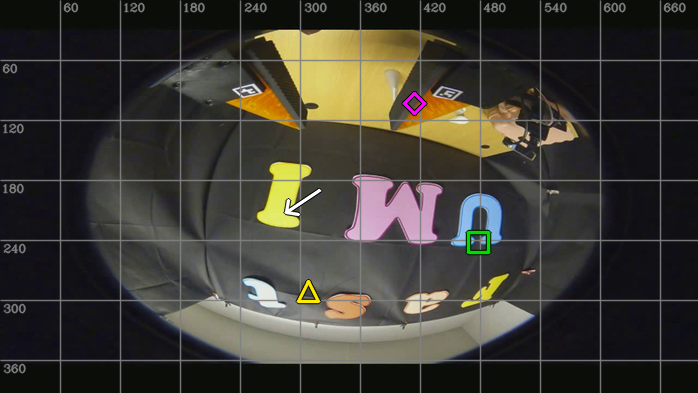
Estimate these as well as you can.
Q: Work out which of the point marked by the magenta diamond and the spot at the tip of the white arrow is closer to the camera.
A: point marked by the magenta diamond
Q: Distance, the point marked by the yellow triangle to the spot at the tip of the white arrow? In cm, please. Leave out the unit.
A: 39.1
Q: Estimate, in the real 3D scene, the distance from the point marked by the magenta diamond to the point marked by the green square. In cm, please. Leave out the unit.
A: 91.1
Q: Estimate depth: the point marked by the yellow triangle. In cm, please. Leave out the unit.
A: 51.6
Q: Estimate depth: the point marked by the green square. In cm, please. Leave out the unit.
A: 58.7
